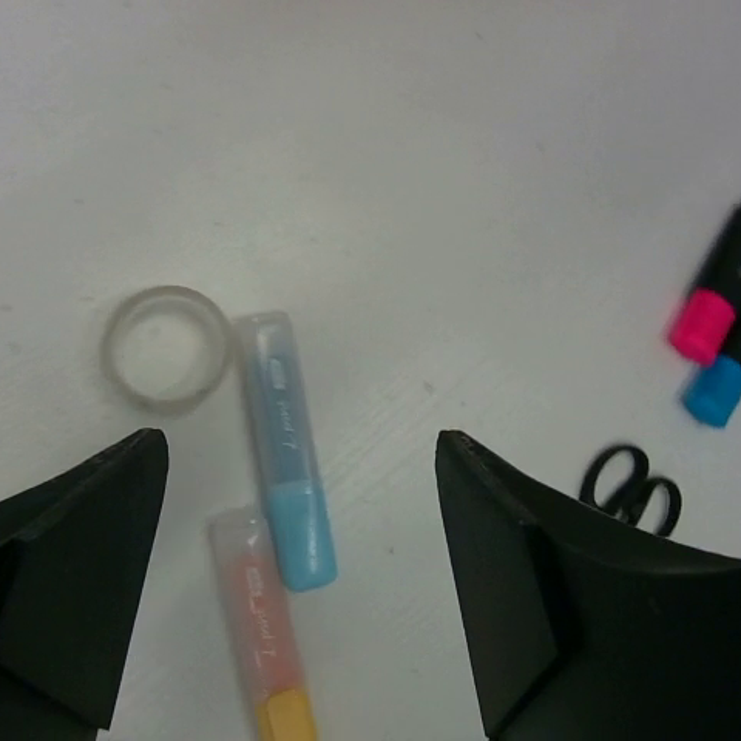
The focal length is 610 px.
If the items were numbered upward starting from the bottom of the picture, which of the black scissors or the pink highlighter at (715, 300) gets the larger number? Return JSON.

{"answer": "the pink highlighter"}

Were the black scissors exchanged with an item placed at the very middle of the picture, in which direction, right or left, would the black scissors be carried? Return JSON.

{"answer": "left"}

Turn the image upside down: which of the blue highlighter at (718, 386) or the black scissors would now appear lower? Return JSON.

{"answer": "the blue highlighter"}

